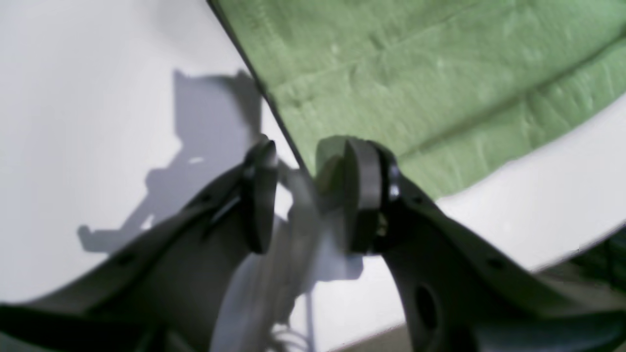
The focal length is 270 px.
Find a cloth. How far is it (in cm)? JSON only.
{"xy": [459, 79], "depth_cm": 14.2}
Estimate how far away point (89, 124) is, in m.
0.139
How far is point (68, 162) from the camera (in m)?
0.142
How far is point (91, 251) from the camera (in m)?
0.150
